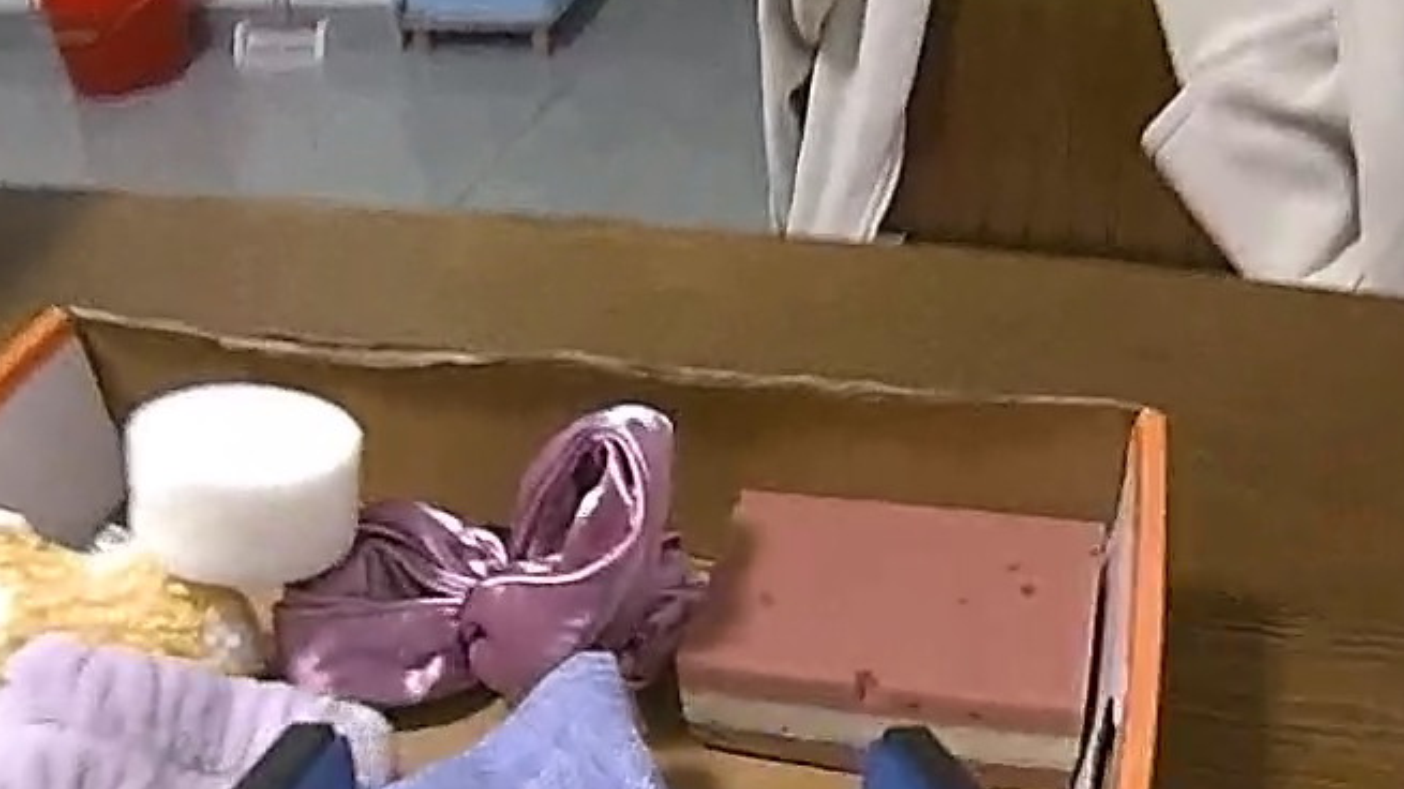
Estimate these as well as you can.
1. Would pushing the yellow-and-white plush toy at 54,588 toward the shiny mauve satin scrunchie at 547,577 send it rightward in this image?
yes
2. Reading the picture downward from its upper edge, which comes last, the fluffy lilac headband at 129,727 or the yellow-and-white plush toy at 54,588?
the fluffy lilac headband
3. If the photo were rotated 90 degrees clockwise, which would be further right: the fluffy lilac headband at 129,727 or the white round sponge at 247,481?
the white round sponge
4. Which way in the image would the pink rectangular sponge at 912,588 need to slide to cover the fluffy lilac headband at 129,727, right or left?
left
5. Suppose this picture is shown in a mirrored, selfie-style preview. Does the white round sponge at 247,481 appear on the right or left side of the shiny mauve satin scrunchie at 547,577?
right
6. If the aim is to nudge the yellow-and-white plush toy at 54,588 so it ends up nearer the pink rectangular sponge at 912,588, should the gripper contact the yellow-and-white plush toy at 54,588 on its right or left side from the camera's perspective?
left
